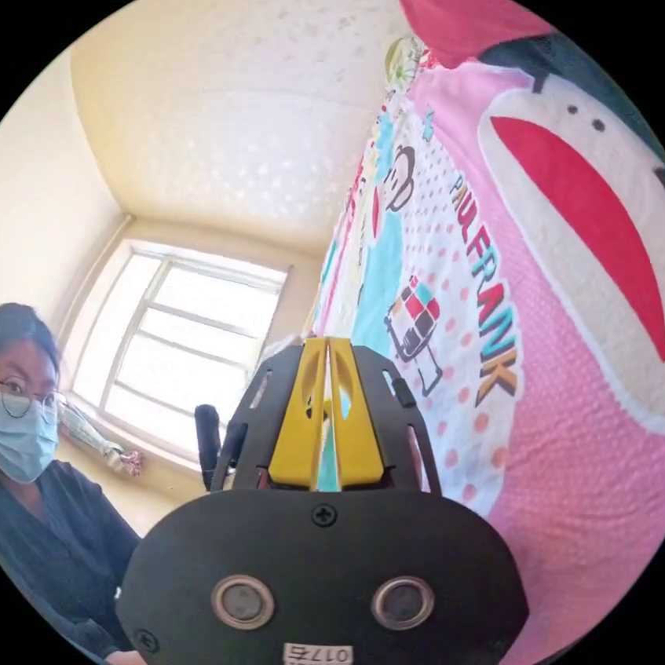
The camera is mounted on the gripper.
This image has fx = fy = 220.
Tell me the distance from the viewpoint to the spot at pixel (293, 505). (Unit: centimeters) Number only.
4.3
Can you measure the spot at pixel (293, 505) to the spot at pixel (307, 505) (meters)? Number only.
0.004
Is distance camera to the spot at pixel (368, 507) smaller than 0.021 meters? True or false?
False.
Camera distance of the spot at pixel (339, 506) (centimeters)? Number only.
4.4
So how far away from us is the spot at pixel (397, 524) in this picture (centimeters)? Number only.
4.0
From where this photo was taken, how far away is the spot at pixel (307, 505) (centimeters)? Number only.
4.4
